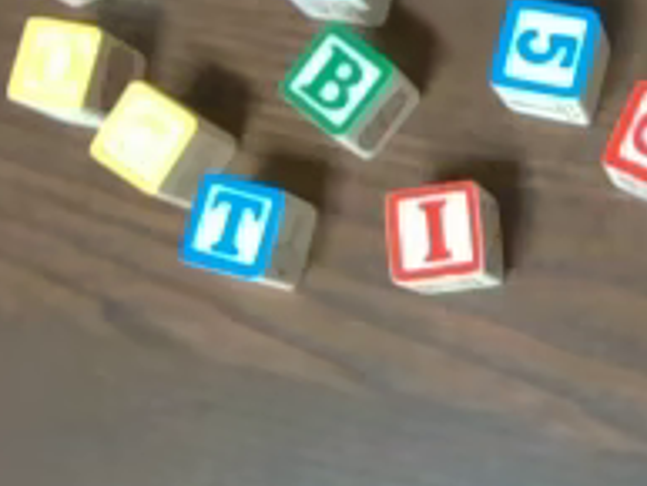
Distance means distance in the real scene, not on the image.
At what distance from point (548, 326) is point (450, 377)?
0.120 feet

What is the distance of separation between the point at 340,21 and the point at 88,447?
174 mm

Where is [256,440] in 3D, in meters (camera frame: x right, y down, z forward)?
(-0.021, 0.068, 0.384)

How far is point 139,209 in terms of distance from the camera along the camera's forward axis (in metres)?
0.41

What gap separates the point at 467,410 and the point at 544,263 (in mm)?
55

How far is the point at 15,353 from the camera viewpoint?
42.4 centimetres

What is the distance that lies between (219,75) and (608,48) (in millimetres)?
141

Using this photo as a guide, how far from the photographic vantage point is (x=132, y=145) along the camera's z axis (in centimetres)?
38.4

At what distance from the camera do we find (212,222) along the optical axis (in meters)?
0.37

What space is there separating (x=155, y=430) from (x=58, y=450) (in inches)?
1.48

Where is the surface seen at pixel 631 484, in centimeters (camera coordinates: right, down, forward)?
(9.7, 7.7, 33.3)

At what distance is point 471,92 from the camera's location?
0.38 meters

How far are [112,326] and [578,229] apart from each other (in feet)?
0.56

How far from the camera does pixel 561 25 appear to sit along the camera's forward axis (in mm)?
335

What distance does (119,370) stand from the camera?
1.337 ft

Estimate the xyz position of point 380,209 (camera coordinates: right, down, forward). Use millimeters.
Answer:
(21, -11, 380)

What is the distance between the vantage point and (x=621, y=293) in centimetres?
34.4

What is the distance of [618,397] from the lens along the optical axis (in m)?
0.34
